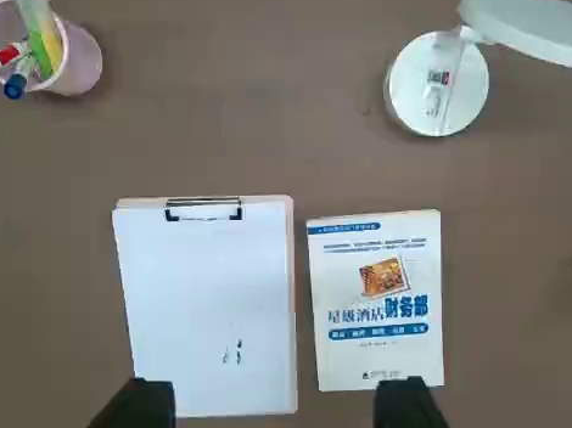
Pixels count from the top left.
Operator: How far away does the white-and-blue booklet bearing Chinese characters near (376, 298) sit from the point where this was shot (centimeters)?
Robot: It's 60.6 centimeters away.
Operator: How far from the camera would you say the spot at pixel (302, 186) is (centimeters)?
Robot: About 59.8 centimeters.
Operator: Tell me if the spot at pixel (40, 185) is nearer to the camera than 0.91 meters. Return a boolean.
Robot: true
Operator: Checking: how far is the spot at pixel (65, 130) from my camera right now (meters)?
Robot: The camera is 0.592 meters from the spot at pixel (65, 130).
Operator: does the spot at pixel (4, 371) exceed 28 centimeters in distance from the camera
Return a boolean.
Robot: true
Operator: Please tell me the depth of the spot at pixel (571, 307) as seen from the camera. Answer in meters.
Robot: Depth: 0.620 meters.
